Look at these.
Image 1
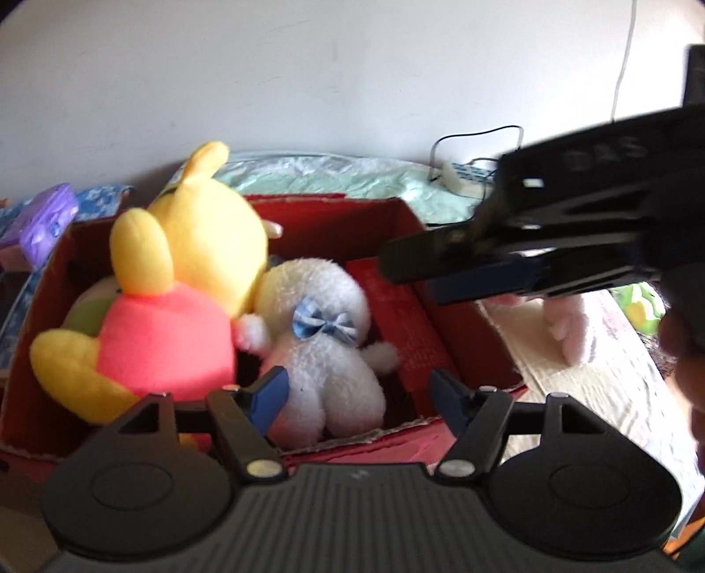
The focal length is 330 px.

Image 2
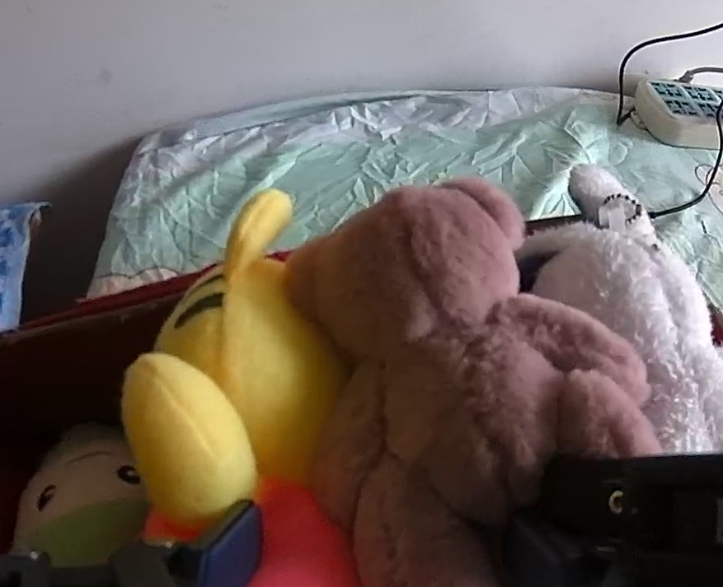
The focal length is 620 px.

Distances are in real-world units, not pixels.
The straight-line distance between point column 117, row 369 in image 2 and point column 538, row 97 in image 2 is 507 mm.
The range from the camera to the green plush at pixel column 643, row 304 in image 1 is 544 mm.
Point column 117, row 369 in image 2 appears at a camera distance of 224 mm.
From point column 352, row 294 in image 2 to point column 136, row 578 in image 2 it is 107 mm.
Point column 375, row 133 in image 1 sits 653 mm from the camera.
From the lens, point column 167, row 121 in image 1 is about 499 mm away.
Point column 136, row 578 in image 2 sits 84 mm from the camera.
